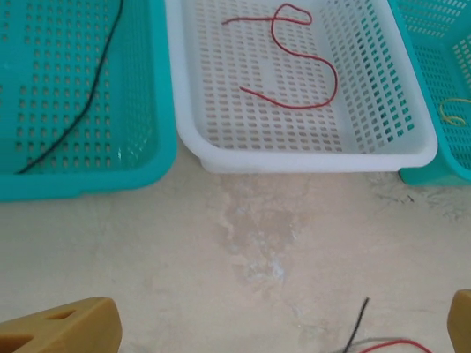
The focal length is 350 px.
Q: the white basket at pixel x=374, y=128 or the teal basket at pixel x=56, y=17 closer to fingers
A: the white basket
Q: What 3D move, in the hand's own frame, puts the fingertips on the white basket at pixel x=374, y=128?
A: right 11.4 cm; down 5.1 cm; forward 33.5 cm
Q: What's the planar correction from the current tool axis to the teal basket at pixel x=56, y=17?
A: left 24.1 cm; up 7.2 cm
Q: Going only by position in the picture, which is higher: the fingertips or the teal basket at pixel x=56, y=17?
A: the teal basket at pixel x=56, y=17
